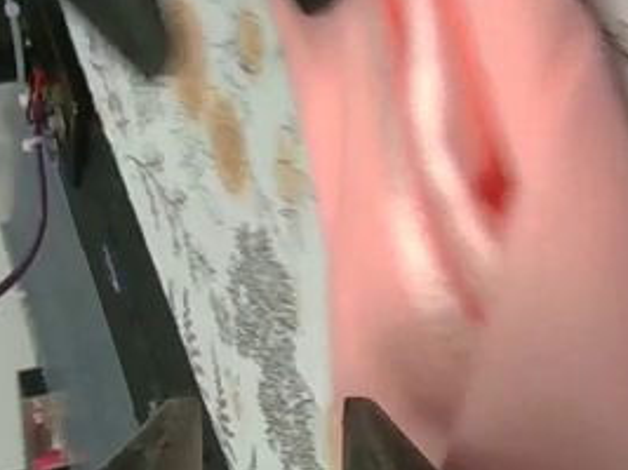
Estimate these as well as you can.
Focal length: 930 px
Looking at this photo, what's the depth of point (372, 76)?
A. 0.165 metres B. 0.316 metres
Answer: A. 0.165 metres
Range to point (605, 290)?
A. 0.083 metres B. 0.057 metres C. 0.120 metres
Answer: C. 0.120 metres
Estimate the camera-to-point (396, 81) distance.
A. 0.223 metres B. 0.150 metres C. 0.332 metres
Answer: B. 0.150 metres
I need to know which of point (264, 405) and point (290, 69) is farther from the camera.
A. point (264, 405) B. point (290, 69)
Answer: A. point (264, 405)
